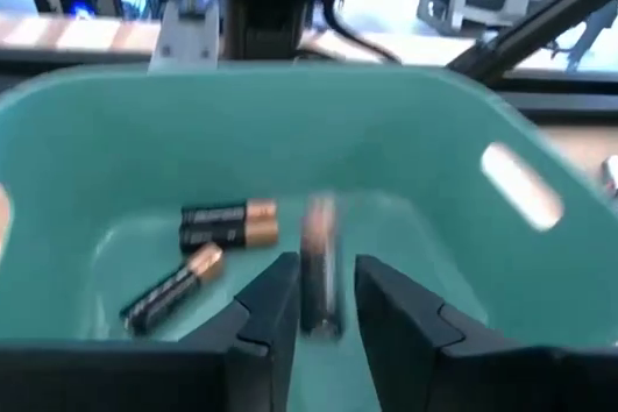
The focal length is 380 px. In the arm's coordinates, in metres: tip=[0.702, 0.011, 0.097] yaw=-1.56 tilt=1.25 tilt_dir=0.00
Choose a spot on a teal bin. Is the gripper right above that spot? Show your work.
Teal bin: at (115, 143)
Spot straight below the gripper: (311, 381)
Gap right in the image ~ -0.090 m
Gap up in the image ~ 0.074 m
Image right, in the arm's axes = (cos(yaw), sin(yaw)) = (cos(-1.56), sin(-1.56)) = (0.011, -1.000)
Image up, in the arm's axes = (-sin(yaw), cos(yaw)) = (1.000, 0.011)
Move = gap right * image right + gap up * image up = -0.090 * (0.011, -1.000) + 0.074 * (1.000, 0.011) = (0.073, 0.091) m
New position = tip + move = (0.702, 0.011) + (0.073, 0.091) = (0.775, 0.102) m
Length of the move = sqrt(0.073**2 + 0.091**2) = 0.117 m
Lined up (within 0.02 m)? 0.117 >= 0.02, so no
